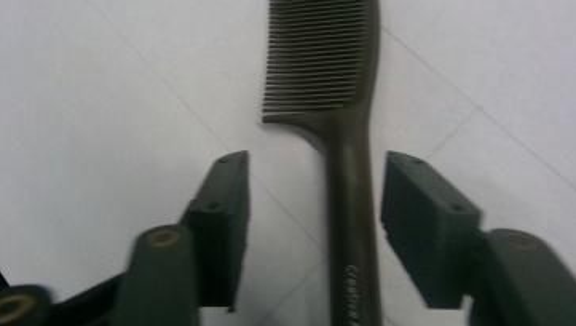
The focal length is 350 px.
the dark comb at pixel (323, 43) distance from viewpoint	15.8 centimetres.
